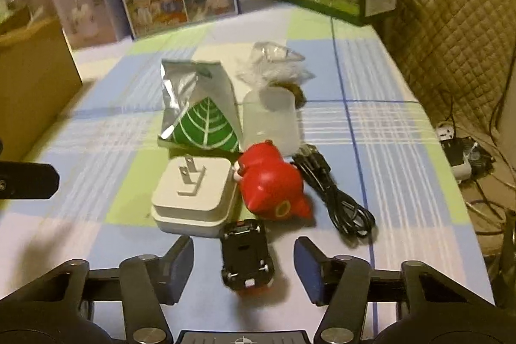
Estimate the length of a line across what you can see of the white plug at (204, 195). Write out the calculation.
Actual size: about 6.4 cm
Edge pixels: (155, 190), (236, 199)
Size in the image = sqrt((236 - 155)^2 + (199 - 190)^2) = 81 px
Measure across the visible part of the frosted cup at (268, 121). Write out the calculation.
Actual size: about 5.9 cm
Edge pixels: (242, 122), (297, 121)
Size in the image = sqrt((297 - 242)^2 + (122 - 121)^2) = 55 px
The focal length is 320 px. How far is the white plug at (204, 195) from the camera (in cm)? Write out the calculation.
Distance = focal length * actual size / size in the image = 320 * 6.4 / 81 = 25.3 cm
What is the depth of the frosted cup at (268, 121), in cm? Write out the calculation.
Distance = focal length * actual size / size in the image = 320 * 5.9 / 55 = 34.3 cm
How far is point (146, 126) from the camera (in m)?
0.37
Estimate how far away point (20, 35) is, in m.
0.41
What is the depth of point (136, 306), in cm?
6.6
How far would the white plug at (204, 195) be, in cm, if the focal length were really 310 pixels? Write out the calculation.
Distance = focal length * actual size / size in the image = 310 * 6.4 / 81 = 24.5 cm
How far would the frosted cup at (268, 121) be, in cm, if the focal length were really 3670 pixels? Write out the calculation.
Distance = focal length * actual size / size in the image = 3670 * 5.9 / 55 = 393.7 cm
